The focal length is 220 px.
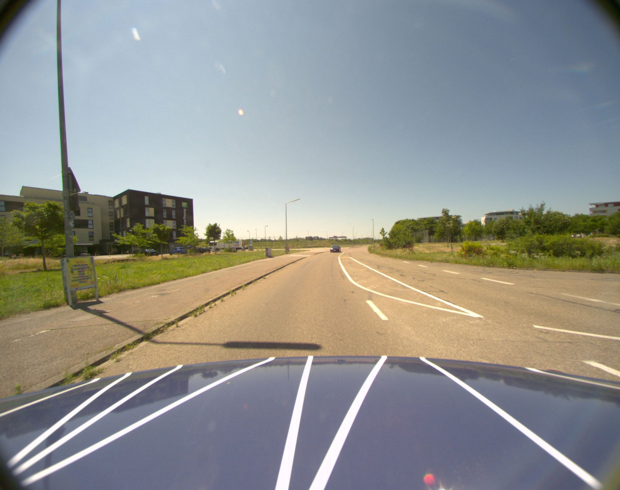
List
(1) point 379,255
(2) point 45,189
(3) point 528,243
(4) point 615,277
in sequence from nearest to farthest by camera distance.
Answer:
(4) point 615,277 < (3) point 528,243 < (1) point 379,255 < (2) point 45,189

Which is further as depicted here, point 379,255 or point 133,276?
point 379,255

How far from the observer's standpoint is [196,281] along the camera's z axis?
33.3 feet

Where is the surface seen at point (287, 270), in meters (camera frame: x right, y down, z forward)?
(-1.52, 1.50, 14.08)

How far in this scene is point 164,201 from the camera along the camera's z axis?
61897 millimetres

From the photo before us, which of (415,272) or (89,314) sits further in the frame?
(415,272)

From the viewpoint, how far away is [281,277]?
36.7 ft

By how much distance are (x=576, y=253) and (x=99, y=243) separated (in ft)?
271

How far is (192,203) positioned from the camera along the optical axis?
66203mm

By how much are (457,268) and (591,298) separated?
831 cm

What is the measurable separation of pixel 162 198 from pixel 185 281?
62.4 meters

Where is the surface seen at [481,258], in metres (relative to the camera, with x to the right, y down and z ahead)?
(12.57, 0.80, 16.07)

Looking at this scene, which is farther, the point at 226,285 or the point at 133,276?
the point at 133,276

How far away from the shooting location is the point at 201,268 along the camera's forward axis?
1445cm

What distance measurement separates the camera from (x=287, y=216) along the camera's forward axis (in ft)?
117

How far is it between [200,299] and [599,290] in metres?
13.7

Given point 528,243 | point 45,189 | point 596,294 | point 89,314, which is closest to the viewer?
point 89,314

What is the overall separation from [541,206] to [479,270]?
690 cm

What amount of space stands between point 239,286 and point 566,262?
1752cm

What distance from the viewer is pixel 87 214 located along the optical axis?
179 ft

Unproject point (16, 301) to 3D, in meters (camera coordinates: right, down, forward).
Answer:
(-8.63, 1.57, 6.37)

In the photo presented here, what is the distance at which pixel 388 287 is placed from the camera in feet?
28.8

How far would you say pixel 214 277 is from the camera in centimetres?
1131
